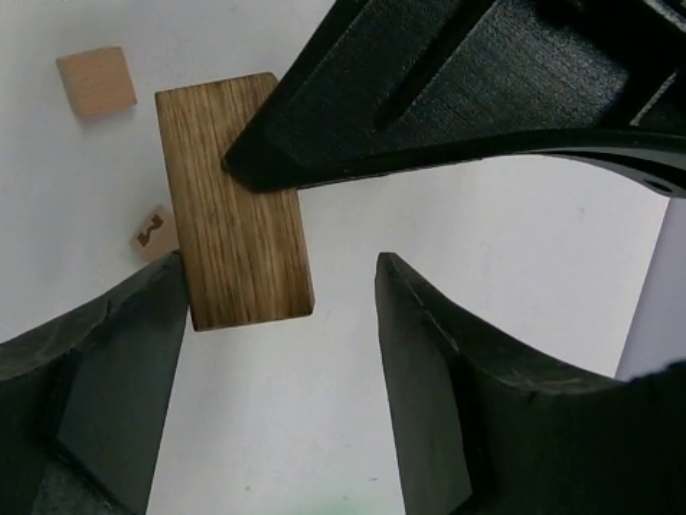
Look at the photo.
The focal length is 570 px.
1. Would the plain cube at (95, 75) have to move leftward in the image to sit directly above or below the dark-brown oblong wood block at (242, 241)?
no
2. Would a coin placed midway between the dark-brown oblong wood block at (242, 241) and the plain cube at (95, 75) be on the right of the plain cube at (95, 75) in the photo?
yes
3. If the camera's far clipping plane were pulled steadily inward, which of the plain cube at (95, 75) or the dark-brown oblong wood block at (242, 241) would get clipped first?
the plain cube
